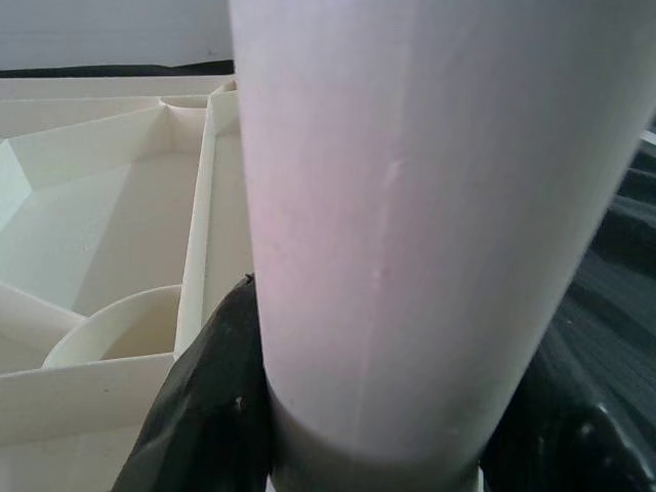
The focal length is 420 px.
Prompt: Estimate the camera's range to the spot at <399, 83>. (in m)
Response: 0.041 metres or so.

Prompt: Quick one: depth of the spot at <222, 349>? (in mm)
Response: 62 millimetres, roughly.

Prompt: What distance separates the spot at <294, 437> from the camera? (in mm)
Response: The depth is 62 millimetres.

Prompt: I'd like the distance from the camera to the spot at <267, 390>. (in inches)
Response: The camera is 2.5 inches from the spot at <267, 390>.

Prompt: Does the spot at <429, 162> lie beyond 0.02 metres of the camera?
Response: Yes.

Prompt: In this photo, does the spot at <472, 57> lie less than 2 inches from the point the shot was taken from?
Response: Yes.

